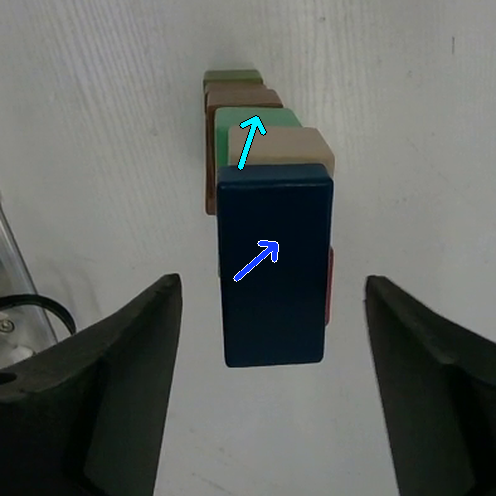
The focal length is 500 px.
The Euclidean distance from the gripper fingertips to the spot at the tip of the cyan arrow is 6 cm.
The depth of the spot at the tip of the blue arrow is 13 cm.
